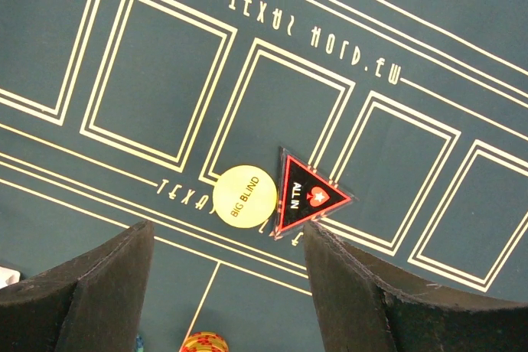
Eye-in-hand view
Q1. gripper aperture needed for the yellow disc?
A1. 48 millimetres

Q2. In three-dimensional space, how far apart are the red triangle marker at pixel (311, 198) and the yellow disc at pixel (245, 195)?
A2. 49 millimetres

